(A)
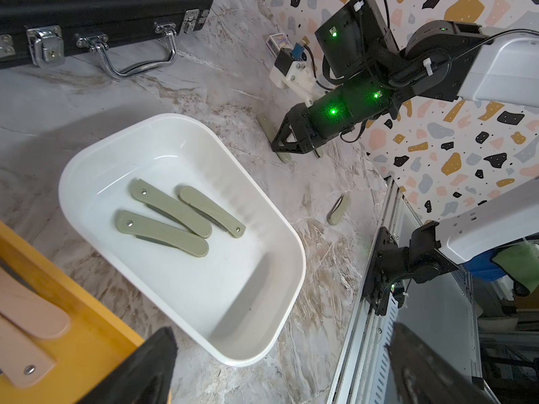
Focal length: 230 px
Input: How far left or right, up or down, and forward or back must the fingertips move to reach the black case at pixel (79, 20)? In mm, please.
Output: 203 left, 137 up, 225 forward
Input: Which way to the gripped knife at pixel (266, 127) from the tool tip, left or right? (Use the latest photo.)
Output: left
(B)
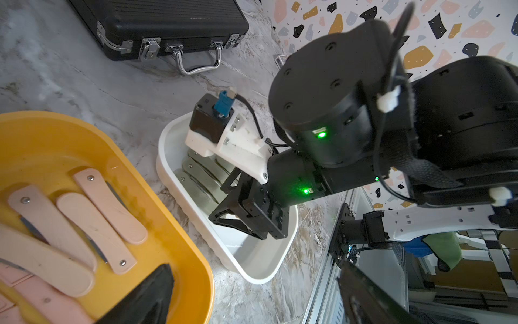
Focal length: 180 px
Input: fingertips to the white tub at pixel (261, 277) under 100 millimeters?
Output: no
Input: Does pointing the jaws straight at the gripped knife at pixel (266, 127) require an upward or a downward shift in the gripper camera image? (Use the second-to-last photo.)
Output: up
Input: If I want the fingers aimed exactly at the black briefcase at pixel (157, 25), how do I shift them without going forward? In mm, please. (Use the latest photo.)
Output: 135 left, 139 up
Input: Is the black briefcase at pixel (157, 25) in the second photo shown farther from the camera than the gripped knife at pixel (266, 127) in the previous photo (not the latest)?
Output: no
